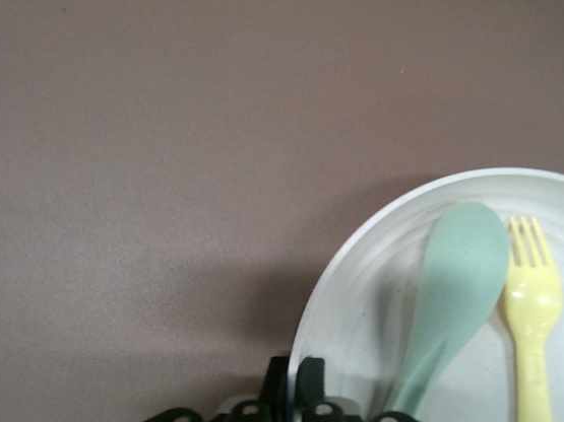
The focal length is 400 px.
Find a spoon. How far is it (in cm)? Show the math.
Position in the image: (467, 245)
Endpoints: (435, 382), (480, 204)
Size in pixels = sqrt((480 - 435)^2 + (382 - 204)^2) = 184 px
Real size ≈ 8.1 cm
Distance from the camera = focal length * real size / size in pixels = 400 * 8.1 / 184 = 17.6 cm
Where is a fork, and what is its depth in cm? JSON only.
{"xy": [534, 299], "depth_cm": 17.8}
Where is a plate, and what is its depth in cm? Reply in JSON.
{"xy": [355, 324], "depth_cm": 17.1}
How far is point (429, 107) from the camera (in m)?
0.20
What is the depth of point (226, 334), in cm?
17.0
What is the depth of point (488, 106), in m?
0.20
